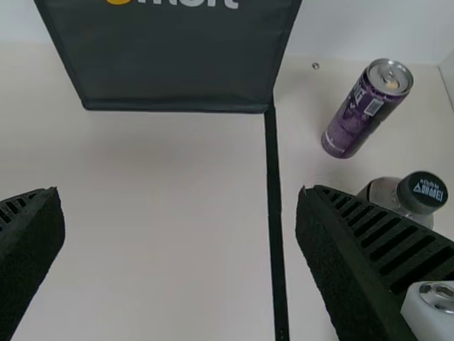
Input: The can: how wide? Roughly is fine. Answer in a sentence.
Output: The physical width of the can comes out to 2 inches.
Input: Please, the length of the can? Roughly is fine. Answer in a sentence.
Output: Based on the photo, the length of the can is estimated at 6 inches.
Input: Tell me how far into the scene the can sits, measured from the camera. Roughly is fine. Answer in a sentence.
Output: The can sits 17 inches from the camera.
